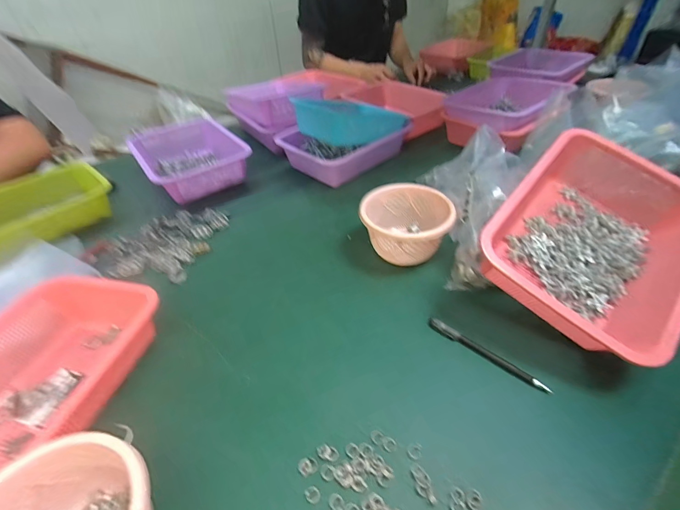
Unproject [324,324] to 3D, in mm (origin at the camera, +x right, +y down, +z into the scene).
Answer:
(-23, 100, 471)

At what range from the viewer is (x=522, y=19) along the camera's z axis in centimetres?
191.3

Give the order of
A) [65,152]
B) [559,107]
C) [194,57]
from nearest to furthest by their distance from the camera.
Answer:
[559,107] < [65,152] < [194,57]

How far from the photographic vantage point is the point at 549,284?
17.31 inches

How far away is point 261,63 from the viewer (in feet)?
6.00

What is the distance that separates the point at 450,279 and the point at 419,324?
9.8 cm

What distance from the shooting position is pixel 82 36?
137.4cm

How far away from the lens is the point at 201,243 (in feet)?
1.95

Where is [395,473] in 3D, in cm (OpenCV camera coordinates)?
(5.5, 21.5, 32.2)

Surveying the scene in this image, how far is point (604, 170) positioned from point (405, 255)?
346 mm

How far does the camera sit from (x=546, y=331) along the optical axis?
1.398ft

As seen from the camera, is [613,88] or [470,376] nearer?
[470,376]

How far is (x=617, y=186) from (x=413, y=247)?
1.280 feet

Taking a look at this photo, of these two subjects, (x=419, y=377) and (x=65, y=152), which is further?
(x=65, y=152)

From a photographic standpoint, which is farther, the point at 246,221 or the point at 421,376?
the point at 246,221

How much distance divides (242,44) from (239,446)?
1.97m

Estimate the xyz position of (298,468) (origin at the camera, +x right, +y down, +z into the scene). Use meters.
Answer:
(-0.042, 0.217, 0.331)

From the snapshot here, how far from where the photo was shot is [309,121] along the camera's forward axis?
29.38 inches

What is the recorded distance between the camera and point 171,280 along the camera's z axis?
1.763ft

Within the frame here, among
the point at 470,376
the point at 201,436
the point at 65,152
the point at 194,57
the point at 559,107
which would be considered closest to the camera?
the point at 201,436

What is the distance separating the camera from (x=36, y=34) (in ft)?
4.25

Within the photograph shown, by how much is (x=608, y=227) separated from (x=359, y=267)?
1.238 feet

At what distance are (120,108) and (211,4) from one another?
2.216 feet
